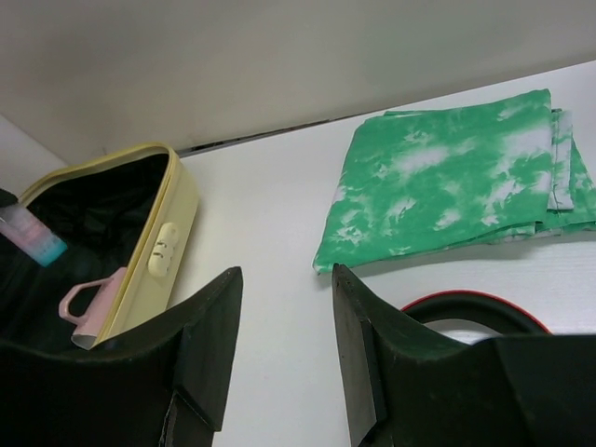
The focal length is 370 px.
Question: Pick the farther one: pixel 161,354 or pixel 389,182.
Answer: pixel 389,182

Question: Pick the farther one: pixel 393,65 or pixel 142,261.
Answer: pixel 393,65

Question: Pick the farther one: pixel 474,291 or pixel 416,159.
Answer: pixel 416,159

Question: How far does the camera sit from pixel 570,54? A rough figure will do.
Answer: 51 cm

